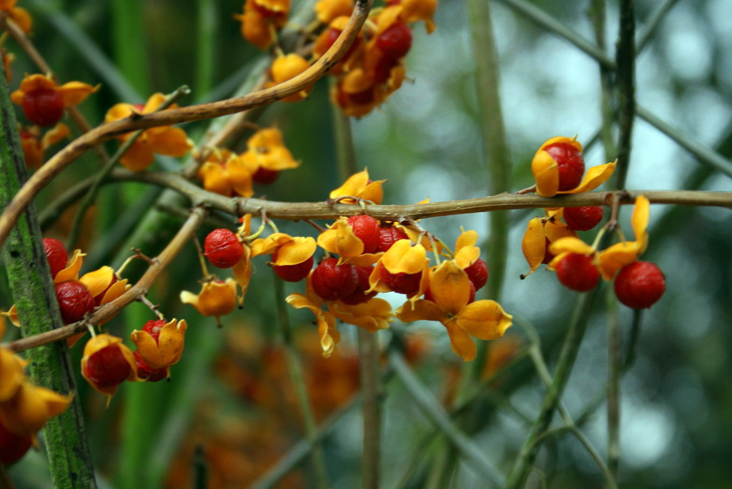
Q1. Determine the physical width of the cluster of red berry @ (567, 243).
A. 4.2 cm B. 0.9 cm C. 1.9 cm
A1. C.

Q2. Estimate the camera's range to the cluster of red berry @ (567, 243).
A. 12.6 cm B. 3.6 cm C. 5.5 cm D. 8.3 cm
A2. A.

